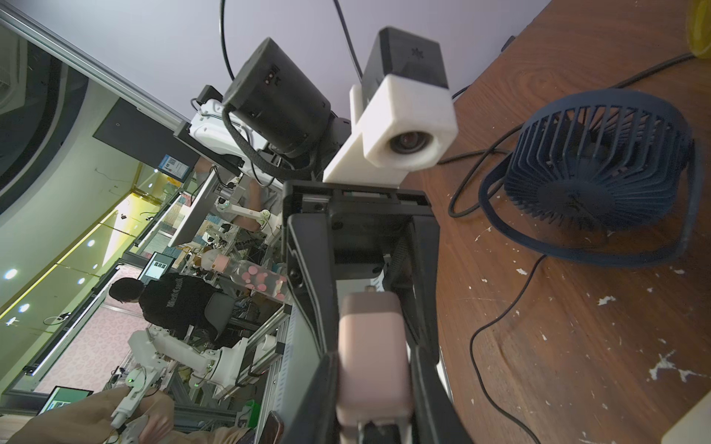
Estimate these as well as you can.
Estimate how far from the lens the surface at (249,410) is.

91.9 cm.

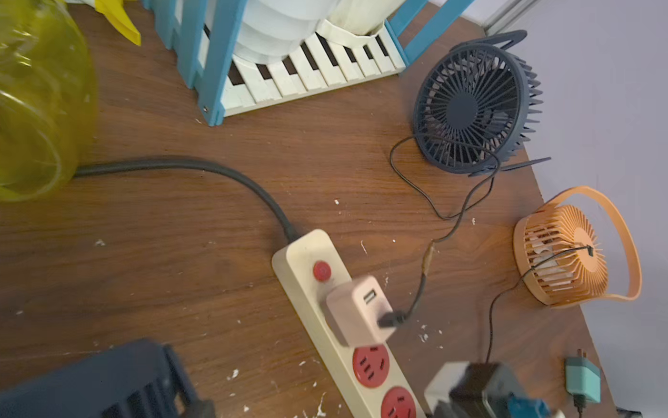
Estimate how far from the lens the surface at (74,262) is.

20.1 cm.

